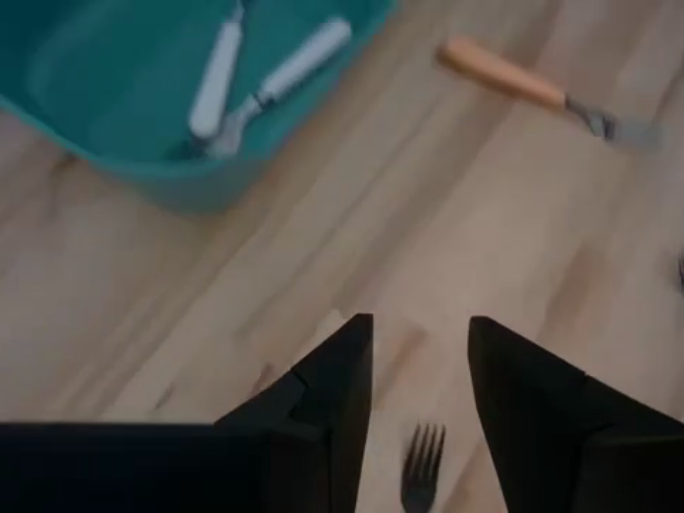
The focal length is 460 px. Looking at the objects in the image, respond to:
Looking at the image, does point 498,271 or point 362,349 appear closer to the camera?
point 362,349

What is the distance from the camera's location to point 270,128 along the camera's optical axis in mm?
321

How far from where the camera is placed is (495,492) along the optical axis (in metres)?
0.30

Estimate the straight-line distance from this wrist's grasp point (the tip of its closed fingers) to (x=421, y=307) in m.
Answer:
0.21

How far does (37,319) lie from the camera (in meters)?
0.28

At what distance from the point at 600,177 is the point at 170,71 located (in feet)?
1.10

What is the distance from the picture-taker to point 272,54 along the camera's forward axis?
33.4 centimetres

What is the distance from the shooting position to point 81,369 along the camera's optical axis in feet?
0.91

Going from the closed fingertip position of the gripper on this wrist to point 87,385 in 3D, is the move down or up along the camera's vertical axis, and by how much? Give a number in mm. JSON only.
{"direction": "down", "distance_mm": 54}

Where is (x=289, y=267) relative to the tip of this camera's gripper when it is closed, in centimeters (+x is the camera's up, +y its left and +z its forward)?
(1.3, 5.4, 20.0)

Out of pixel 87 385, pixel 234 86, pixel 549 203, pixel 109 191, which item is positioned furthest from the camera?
pixel 549 203

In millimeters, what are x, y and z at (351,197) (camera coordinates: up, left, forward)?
(41, -7, 324)

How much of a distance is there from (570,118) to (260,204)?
264mm

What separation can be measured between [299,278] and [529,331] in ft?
0.56

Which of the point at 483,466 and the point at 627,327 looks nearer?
the point at 483,466

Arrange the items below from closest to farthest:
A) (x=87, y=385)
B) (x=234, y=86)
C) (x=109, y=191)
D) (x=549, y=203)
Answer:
1. (x=87, y=385)
2. (x=109, y=191)
3. (x=234, y=86)
4. (x=549, y=203)

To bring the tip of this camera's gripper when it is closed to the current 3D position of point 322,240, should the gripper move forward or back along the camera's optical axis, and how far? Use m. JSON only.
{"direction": "forward", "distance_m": 0.207}

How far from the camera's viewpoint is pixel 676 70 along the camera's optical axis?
0.40 m

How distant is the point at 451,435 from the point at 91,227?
10.34 inches

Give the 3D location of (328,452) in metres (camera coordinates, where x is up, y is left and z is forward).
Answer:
(-0.025, 0.002, 0.059)

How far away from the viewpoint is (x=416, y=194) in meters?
0.33

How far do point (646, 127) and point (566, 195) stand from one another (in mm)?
113

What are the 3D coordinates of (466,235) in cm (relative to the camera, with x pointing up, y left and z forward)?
(1.5, -9.2, 33.3)

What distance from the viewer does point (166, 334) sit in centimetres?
28.8

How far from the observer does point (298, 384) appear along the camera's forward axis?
0.07m

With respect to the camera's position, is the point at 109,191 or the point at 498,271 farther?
the point at 498,271

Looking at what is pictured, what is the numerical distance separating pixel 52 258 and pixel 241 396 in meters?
0.14
